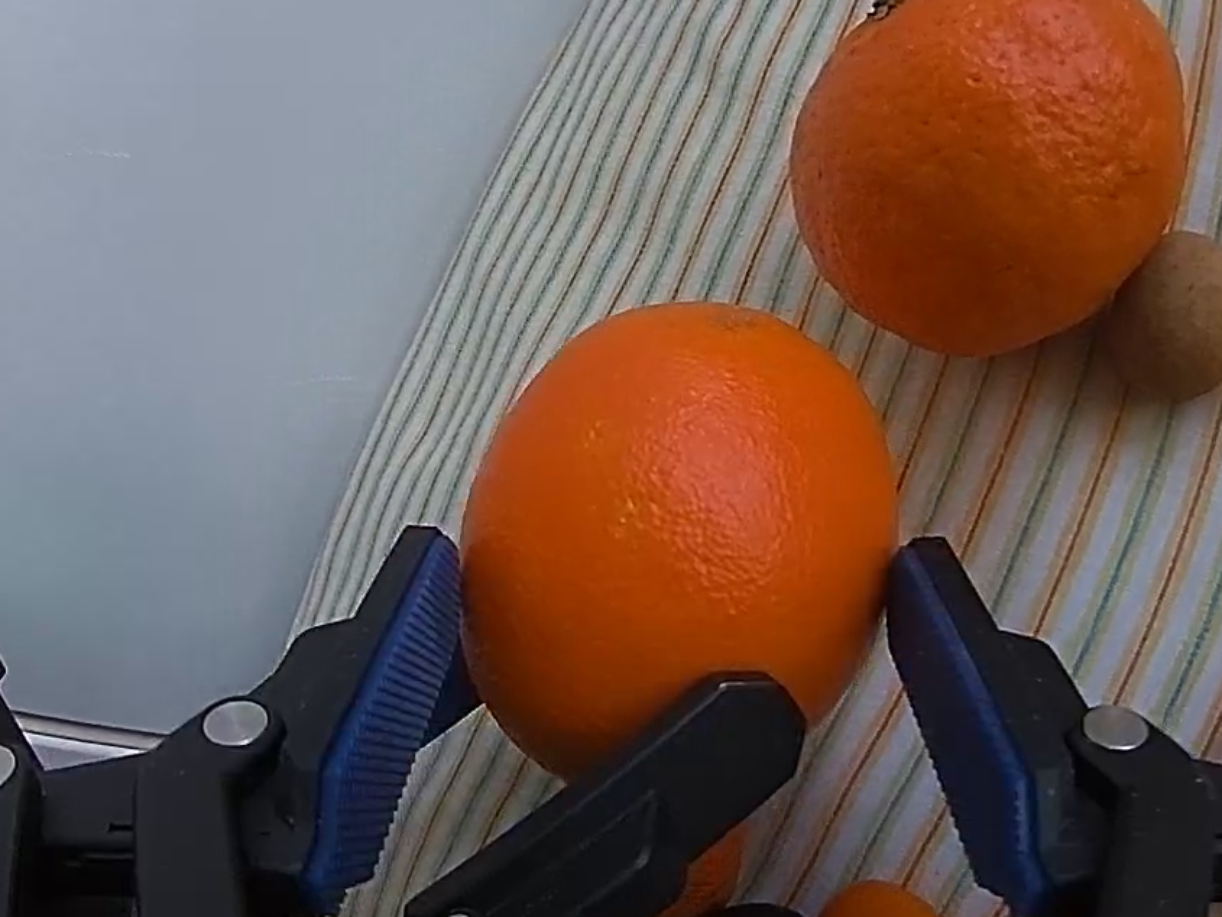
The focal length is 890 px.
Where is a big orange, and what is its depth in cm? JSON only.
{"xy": [684, 498], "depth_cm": 10.1}
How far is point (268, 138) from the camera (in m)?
0.208
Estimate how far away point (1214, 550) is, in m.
0.098
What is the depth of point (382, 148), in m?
0.230
